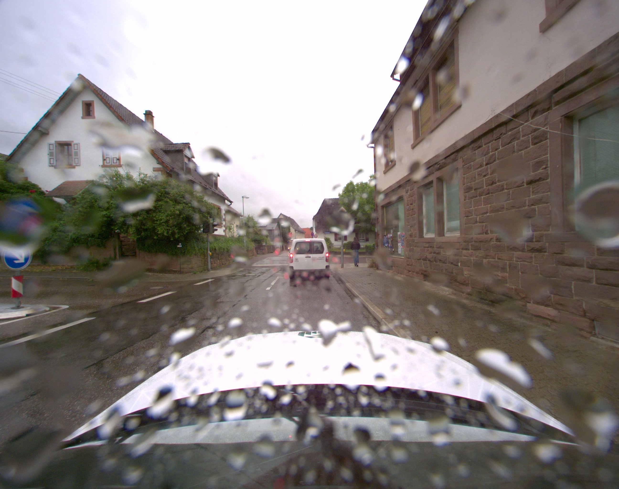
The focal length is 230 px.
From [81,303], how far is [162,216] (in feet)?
19.3

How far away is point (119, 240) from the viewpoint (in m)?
12.9

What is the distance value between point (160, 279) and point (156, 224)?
2585 millimetres

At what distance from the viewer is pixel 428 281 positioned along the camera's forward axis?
7125 mm

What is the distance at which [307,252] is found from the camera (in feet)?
32.3

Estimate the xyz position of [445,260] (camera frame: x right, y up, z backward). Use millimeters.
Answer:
(3451, -440, -6045)

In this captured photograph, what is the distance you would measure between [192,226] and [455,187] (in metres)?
12.1

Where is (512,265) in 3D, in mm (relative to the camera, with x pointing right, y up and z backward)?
(3536, -388, -4125)

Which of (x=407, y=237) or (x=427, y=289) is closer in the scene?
(x=427, y=289)

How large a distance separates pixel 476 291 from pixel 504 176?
2.35 meters

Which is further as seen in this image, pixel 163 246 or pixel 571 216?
pixel 163 246

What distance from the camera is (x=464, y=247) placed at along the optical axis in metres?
5.29

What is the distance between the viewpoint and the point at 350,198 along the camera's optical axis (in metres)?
32.2

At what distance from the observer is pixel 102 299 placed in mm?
6585

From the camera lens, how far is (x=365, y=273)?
35.1 feet

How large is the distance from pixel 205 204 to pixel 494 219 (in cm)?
1291

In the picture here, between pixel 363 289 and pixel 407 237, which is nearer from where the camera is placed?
pixel 363 289

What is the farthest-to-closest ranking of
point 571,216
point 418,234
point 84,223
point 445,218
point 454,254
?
point 84,223, point 418,234, point 445,218, point 454,254, point 571,216

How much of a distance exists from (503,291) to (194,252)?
1339 cm

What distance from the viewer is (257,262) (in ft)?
65.4

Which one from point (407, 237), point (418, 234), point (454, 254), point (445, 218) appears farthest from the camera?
point (407, 237)

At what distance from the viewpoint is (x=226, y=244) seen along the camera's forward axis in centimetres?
1817

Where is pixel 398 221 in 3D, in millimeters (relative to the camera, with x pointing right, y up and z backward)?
(3541, 905, -9718)
